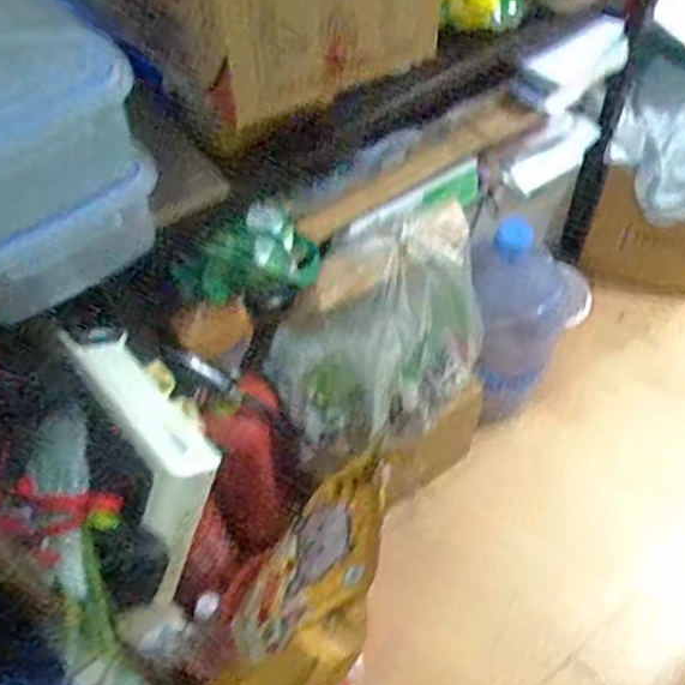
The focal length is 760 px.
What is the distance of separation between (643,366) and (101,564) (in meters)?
1.234

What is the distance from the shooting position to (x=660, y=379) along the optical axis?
160.6 cm

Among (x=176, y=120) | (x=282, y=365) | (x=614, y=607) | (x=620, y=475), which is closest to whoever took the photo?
(x=176, y=120)

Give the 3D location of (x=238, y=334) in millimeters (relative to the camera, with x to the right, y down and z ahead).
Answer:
(-140, -11, 1046)

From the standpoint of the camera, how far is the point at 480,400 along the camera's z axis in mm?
1336

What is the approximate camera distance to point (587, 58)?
1180mm

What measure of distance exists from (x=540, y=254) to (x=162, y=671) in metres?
0.891

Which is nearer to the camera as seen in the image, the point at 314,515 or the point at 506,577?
the point at 314,515

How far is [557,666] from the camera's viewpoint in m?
1.263

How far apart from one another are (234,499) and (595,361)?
0.875 meters

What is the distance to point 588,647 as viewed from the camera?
1287 millimetres

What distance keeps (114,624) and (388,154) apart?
2.167 feet

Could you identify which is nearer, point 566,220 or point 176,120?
point 176,120

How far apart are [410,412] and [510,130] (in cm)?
44.2

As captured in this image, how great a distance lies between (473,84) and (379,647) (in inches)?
35.26

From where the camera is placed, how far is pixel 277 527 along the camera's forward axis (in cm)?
119.3

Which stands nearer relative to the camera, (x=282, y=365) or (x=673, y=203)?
(x=282, y=365)

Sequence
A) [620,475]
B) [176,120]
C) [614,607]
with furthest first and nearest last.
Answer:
[620,475] > [614,607] > [176,120]

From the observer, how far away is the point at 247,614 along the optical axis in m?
1.063

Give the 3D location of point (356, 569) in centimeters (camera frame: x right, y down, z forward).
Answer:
(1.9, 27.9, 94.2)

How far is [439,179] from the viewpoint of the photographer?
3.640 feet

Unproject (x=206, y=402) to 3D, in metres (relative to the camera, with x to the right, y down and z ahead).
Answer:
(-0.185, 0.083, 1.064)

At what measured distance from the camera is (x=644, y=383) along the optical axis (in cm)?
161.0
